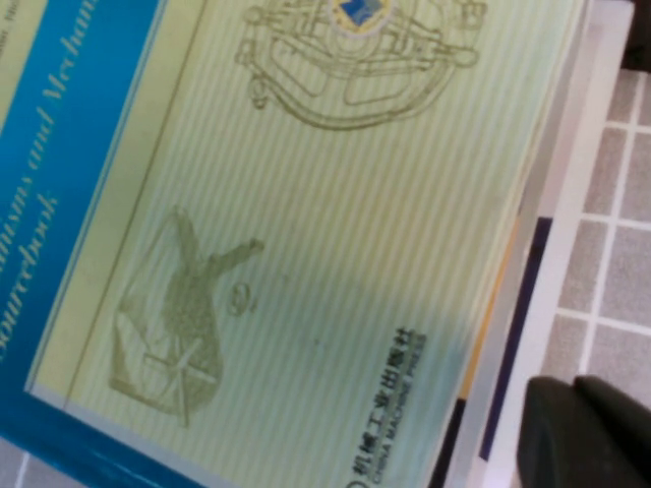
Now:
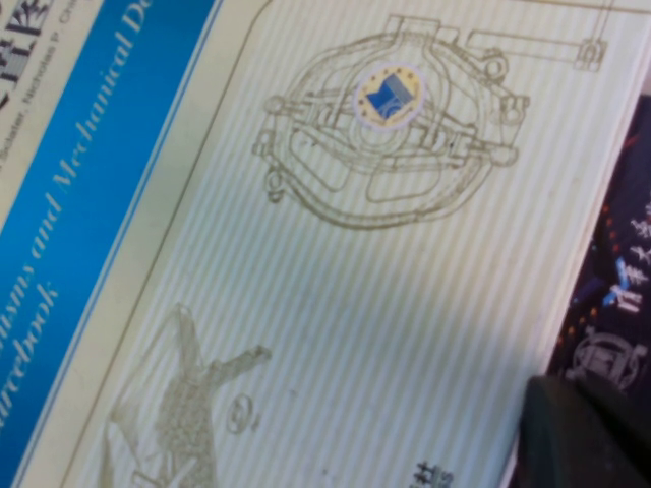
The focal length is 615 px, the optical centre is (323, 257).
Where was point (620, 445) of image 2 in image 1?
on the gripper
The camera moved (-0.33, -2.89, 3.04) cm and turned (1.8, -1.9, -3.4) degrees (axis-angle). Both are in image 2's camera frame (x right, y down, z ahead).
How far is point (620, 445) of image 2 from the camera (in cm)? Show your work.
Same point in image 1: it moves with the camera, so can't triangulate
Estimated depth ≈ 9.1 cm
